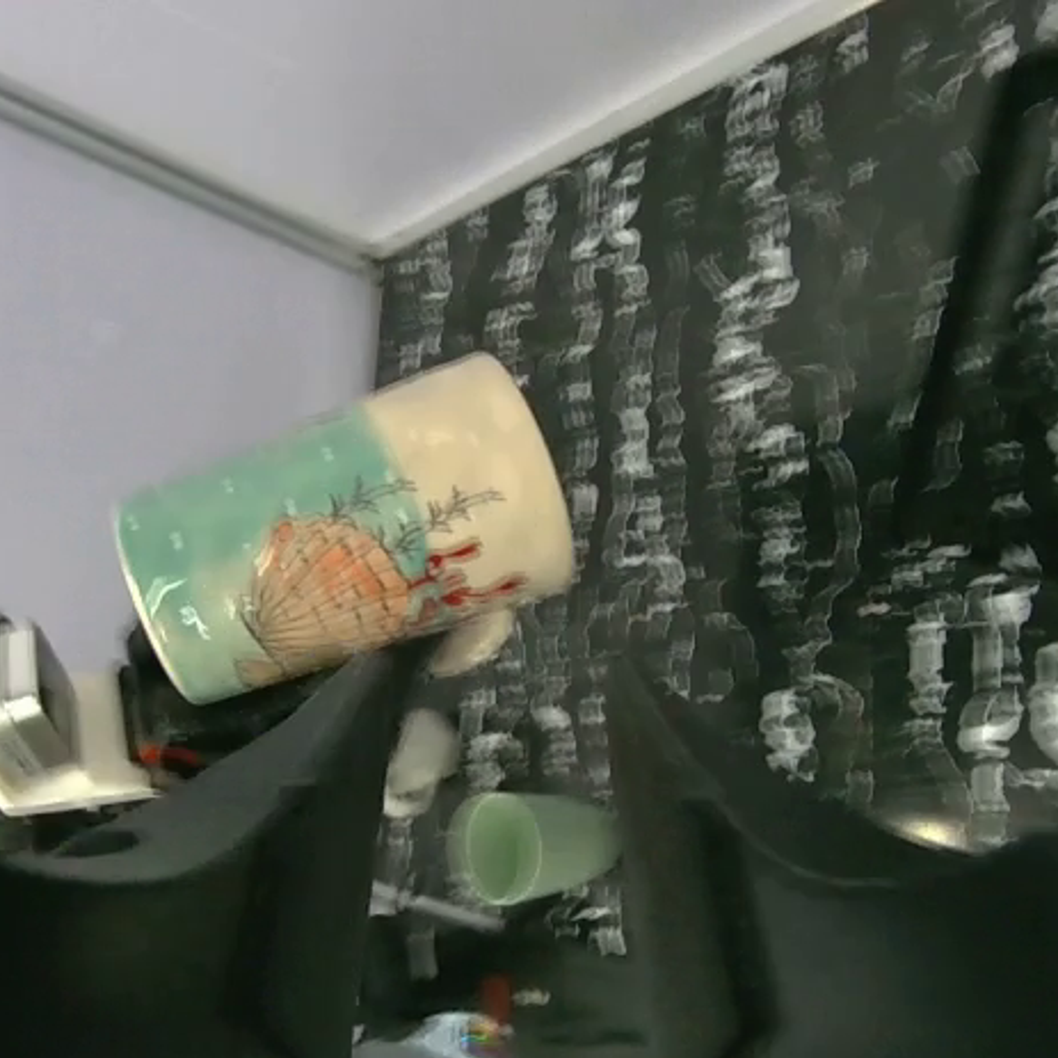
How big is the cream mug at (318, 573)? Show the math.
Actual size ≈ 14.0 cm
Edges: (151, 644), (556, 474)
Size in pixels = sqrt((556 - 151)^2 + (644 - 474)^2) = 439 px
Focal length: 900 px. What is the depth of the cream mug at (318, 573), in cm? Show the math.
Distance from the camera = focal length * actual size / size in pixels = 900 * 14.0 / 439 = 28.7 cm
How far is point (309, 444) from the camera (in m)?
0.293
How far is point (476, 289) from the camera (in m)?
0.934
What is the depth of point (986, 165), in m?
0.532
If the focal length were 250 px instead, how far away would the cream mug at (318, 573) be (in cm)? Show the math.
Distance from the camera = focal length * actual size / size in pixels = 250 * 14.0 / 439 = 8.0 cm
